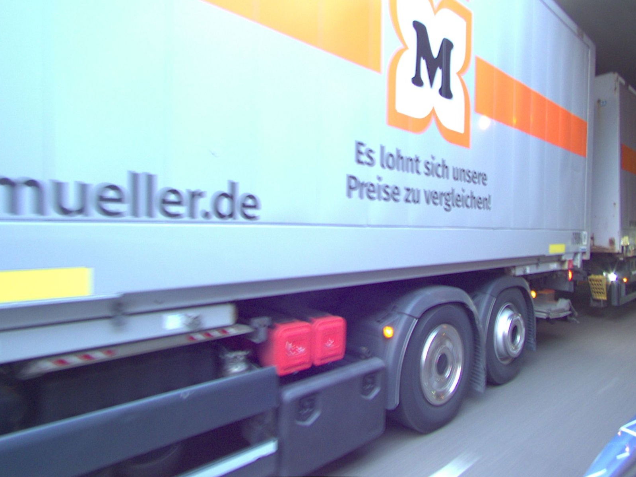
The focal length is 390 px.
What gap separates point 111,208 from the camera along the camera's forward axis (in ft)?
4.74

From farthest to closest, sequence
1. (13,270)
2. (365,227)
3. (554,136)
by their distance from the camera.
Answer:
(554,136) > (365,227) > (13,270)

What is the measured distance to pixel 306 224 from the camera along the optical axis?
6.26ft

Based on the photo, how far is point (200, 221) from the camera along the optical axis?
5.53 ft

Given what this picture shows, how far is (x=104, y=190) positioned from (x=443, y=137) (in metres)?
2.32

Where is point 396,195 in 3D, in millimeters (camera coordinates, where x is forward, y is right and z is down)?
(2397, 479, -251)

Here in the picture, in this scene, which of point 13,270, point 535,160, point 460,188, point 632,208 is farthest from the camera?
point 632,208

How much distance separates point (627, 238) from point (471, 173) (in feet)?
16.9

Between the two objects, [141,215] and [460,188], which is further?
[460,188]

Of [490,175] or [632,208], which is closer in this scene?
[490,175]

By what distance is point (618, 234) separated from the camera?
632cm

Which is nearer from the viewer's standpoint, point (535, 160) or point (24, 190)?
point (24, 190)

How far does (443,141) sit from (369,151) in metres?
0.83

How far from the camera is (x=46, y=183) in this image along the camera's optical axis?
128 cm

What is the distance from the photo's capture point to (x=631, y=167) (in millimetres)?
6573

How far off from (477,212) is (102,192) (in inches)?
109

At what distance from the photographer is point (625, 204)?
6.34m

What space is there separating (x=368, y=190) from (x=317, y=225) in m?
0.38

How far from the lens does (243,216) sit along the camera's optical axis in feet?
5.51

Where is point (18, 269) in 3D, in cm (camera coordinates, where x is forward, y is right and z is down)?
(123, -94, 9)

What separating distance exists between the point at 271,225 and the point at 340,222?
0.56 metres

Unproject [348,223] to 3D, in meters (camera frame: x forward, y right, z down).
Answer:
(2.22, 0.17, -0.08)

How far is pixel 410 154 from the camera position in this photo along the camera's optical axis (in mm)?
2644
